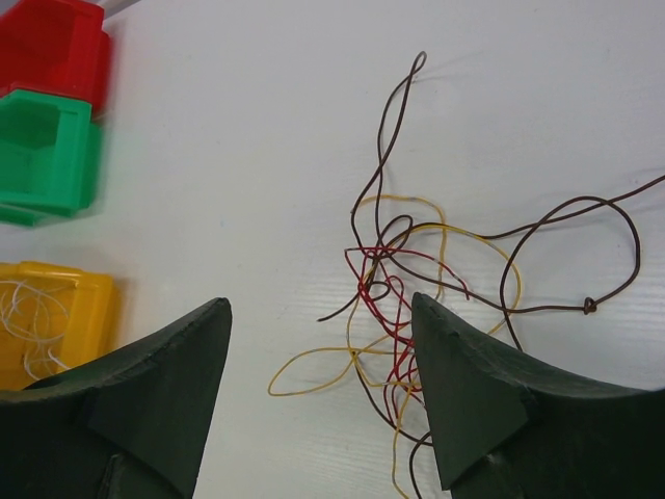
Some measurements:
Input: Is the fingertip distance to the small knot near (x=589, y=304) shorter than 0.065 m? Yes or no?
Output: No.
